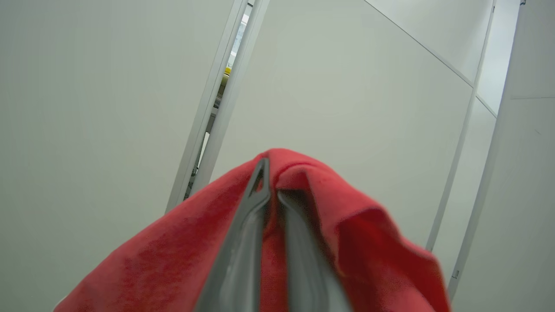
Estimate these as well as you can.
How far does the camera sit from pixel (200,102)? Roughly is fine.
The camera is 49 centimeters from pixel (200,102).

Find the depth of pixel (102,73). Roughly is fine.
Its depth is about 40 centimeters.

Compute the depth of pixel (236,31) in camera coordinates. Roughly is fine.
Maybe 50 centimeters.

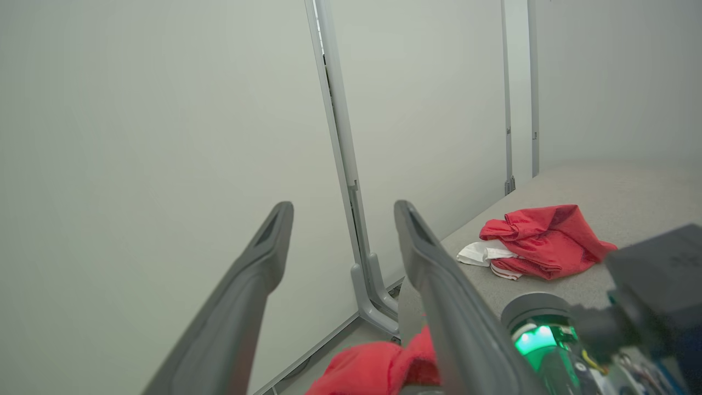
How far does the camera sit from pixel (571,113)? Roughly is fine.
The camera is 111 centimeters from pixel (571,113).

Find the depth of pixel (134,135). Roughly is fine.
Its depth is about 47 centimeters.

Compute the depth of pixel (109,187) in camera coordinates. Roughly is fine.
Maybe 45 centimeters.

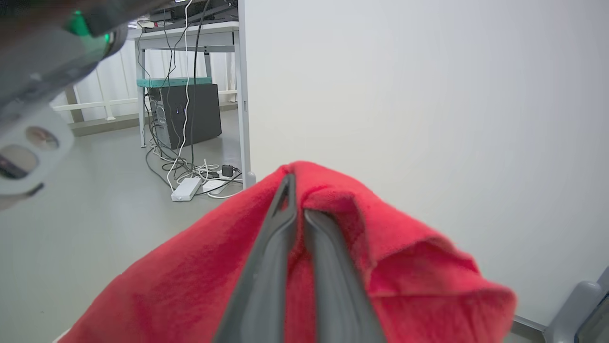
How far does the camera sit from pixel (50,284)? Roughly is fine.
The camera is 68 centimeters from pixel (50,284).

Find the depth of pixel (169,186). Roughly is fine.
Its depth is about 128 centimeters.

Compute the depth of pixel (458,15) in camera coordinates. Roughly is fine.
Maybe 44 centimeters.

